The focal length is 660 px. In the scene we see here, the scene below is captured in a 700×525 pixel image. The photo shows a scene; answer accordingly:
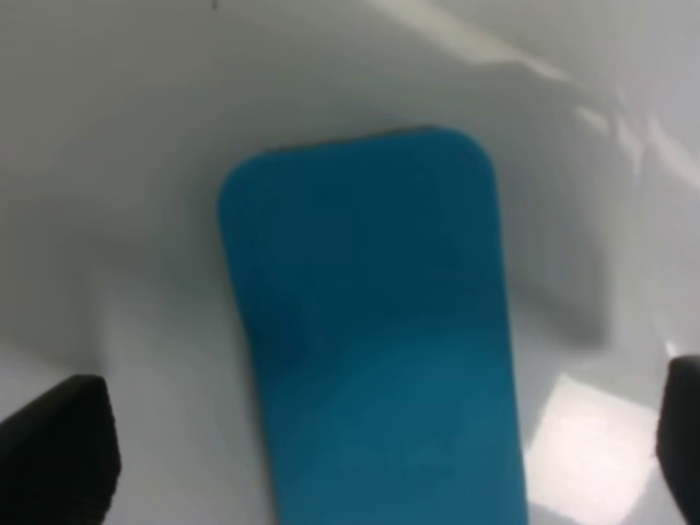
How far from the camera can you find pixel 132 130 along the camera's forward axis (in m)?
0.114

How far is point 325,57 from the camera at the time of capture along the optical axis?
0.374 ft

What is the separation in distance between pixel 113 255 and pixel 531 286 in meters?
0.077

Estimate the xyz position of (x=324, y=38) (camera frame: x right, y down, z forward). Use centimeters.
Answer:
(-0.4, -3.7, 11.3)

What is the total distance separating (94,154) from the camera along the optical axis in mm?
114

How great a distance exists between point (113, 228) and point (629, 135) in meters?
0.094

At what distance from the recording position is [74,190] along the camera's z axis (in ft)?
0.378

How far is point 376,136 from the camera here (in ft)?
0.386

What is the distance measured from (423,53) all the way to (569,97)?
0.028 m

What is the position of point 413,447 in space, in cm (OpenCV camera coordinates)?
(1.3, 3.7, 13.1)

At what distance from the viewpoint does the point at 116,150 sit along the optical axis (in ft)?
0.376

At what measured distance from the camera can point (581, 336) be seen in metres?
0.130

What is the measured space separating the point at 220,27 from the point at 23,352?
2.66 inches

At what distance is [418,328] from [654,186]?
51 mm

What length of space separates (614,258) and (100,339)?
0.097m

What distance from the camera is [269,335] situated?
0.123m

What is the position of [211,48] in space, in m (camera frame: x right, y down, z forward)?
(-0.023, -0.035, 0.112)

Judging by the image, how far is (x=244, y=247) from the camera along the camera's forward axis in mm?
119
